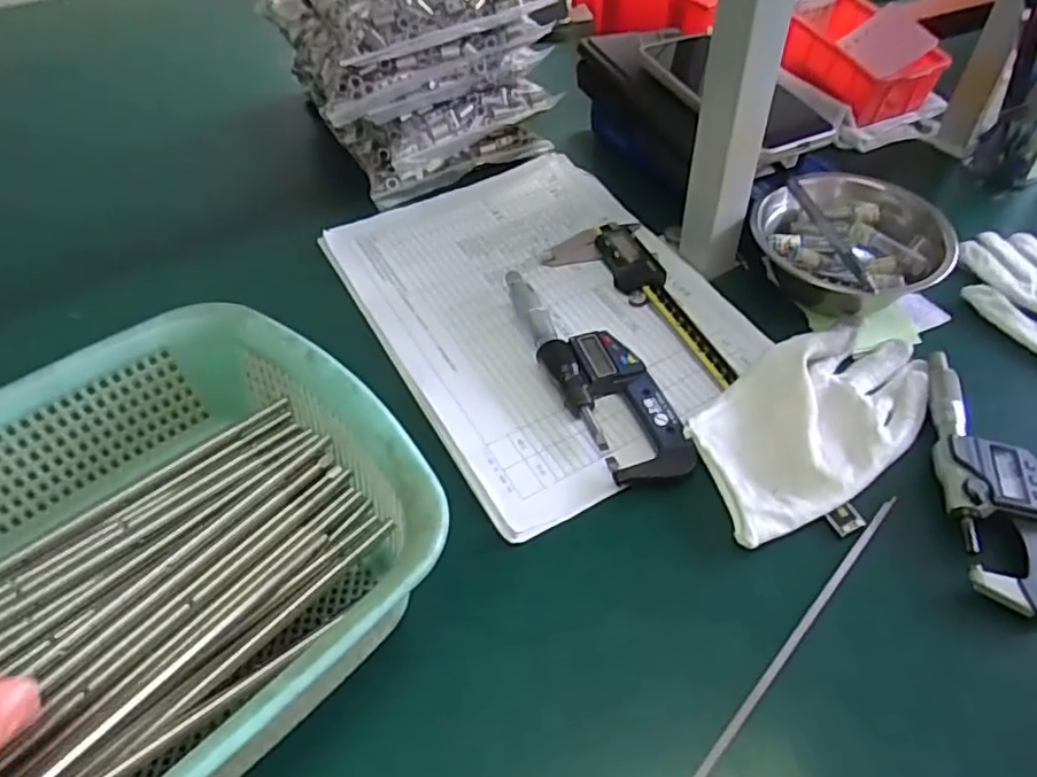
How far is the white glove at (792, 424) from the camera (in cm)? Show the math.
Endpoints: (710, 475), (927, 366)
Real size ~ 14.1 cm
Size in the image = sqrt((927 - 710)**2 + (475 - 366)**2) = 243 px
Focal length ~ 700 px
Distance from the camera = focal length * real size / size in the image = 700 * 14.1 / 243 = 40.6 cm
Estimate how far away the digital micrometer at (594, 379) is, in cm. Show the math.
Endpoints: (513, 269), (651, 481)
Real size ~ 15.7 cm
Size in the image = sqrt((651 - 513)**2 + (481 - 269)**2) = 253 px
Distance from the camera = focal length * real size / size in the image = 700 * 15.7 / 253 = 43.4 cm
